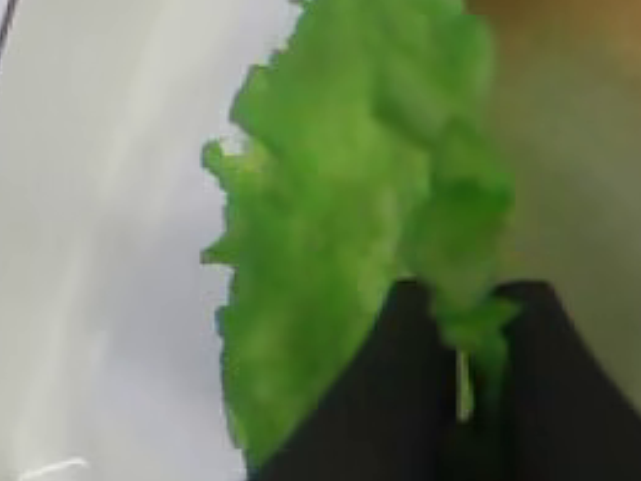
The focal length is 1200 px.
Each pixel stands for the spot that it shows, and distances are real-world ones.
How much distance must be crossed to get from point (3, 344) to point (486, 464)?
0.552ft

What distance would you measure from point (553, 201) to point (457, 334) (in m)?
0.06

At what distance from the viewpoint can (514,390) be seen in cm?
9.5

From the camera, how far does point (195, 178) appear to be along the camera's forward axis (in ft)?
0.75

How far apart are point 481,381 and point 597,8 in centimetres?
6.4

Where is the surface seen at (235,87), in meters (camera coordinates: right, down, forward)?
(-0.015, -0.027, 0.219)

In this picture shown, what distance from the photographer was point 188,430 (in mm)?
235

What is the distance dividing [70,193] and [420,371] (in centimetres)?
15.8

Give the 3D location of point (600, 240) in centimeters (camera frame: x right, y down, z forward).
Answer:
(3.6, 0.0, 15.2)

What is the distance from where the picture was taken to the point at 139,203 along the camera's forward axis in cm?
23.9

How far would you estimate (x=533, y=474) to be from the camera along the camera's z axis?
84 mm

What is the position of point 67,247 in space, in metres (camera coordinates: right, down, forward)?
(-0.050, 0.001, 0.251)

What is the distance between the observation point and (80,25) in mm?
226

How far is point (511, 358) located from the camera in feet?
0.33

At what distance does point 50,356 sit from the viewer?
0.855 ft

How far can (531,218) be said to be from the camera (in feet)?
0.52
